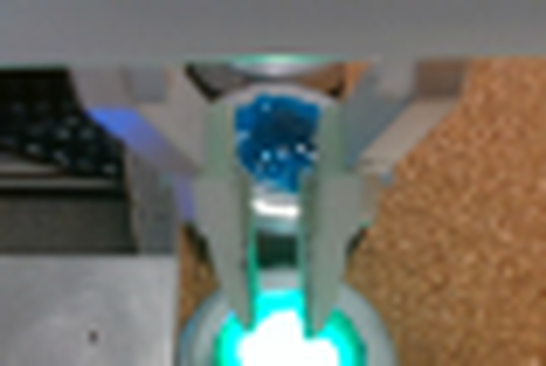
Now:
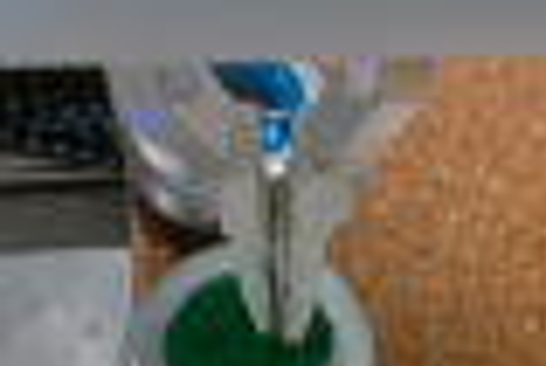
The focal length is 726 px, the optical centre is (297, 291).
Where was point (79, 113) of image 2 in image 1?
[83, 122]
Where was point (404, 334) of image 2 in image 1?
[419, 361]
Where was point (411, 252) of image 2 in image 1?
[428, 288]
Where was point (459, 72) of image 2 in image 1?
[479, 128]
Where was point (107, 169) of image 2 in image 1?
[107, 178]
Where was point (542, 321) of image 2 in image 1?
[543, 358]
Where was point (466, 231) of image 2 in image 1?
[478, 273]
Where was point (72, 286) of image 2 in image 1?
[76, 292]
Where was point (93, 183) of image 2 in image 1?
[92, 192]
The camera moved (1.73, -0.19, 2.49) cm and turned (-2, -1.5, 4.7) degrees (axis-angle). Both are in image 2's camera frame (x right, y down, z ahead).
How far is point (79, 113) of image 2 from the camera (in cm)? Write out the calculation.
Same point in image 1: (83, 122)
Lens distortion: small
With the camera's turn undone = (83, 122) rotated by (2, 1.5, -4.7) degrees = (88, 114)
Parallax in x = 88 − 79 = 9 px, too small to triangulate
Depth ≈ 185.9 cm
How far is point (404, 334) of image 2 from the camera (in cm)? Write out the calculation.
Same point in image 1: (419, 361)
Lens distortion: small
With the camera's turn undone = (419, 361) rotated by (2, 1.5, -4.7) degrees = (443, 325)
Parallax in x = 443 − 404 = 39 px
Pixels from centre = 443 − 297 = 146 px
Depth = (focal length × move right − pixels from centre × move ahead) ÷ parallax = (726 × 1.73 − 146 × 2.49) ÷ 39 = (1255.98 − 363.54) ÷ 39 = 892.44 ÷ 39 = 22.9 cm
